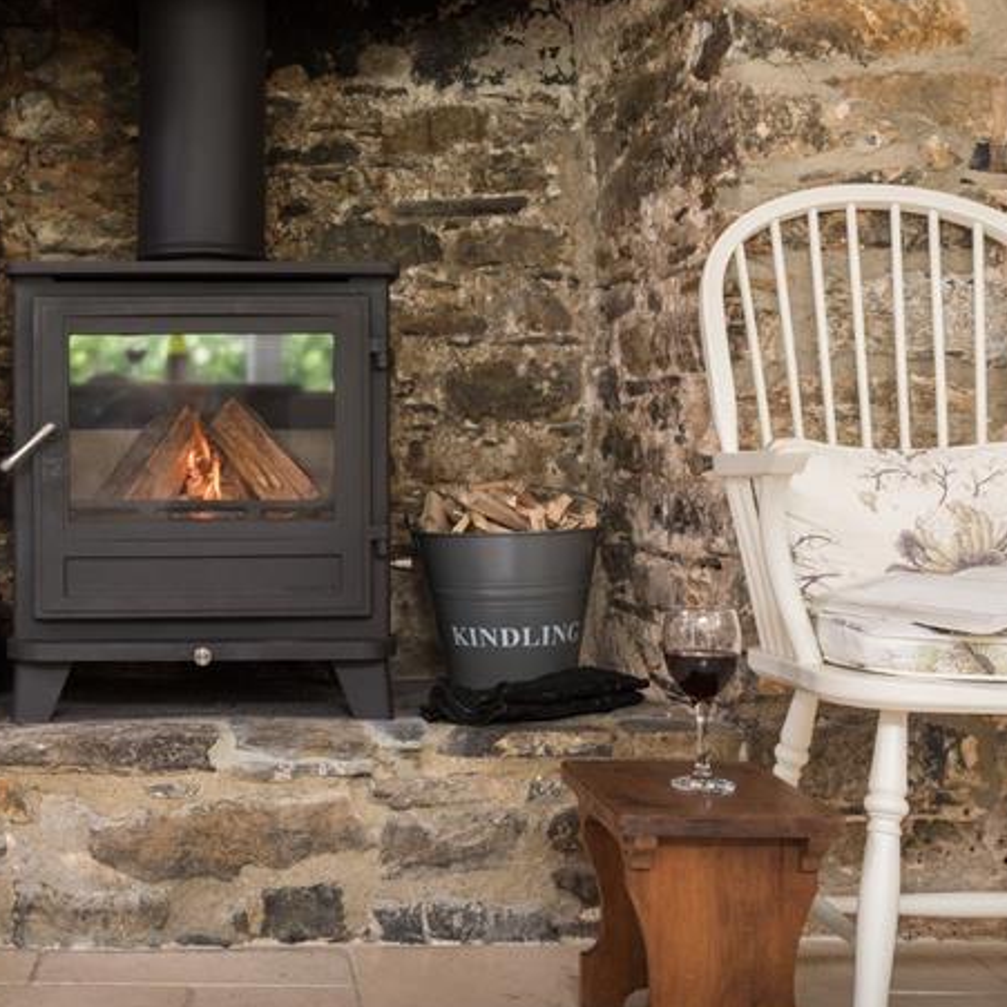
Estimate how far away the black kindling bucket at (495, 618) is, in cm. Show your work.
Edge pixels: (416, 552), (597, 552)
Physical size ≈ 31.9 cm
Size in pixels = 597 - 416 = 181 px
Focal length ≈ 1610 px
Depth = focal length * physical size / size in pixels = 1610 * 31.9 / 181 = 283.8 cm
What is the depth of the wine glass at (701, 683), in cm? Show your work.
Edge pixels: (701, 606), (701, 794)
Physical size ≈ 23.9 cm
Size in pixels = 794 - 606 = 188 px
Depth = focal length * physical size / size in pixels = 1610 * 23.9 / 188 = 204.7 cm
